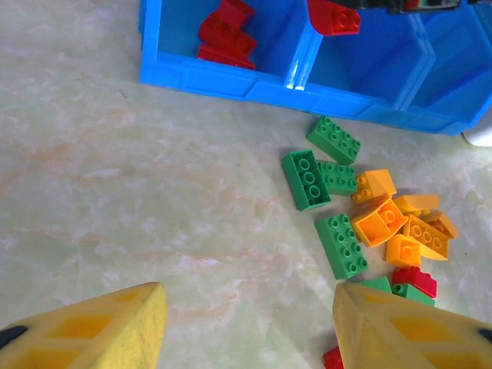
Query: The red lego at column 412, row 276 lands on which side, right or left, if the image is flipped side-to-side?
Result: Left
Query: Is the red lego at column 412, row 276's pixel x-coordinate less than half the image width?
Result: No
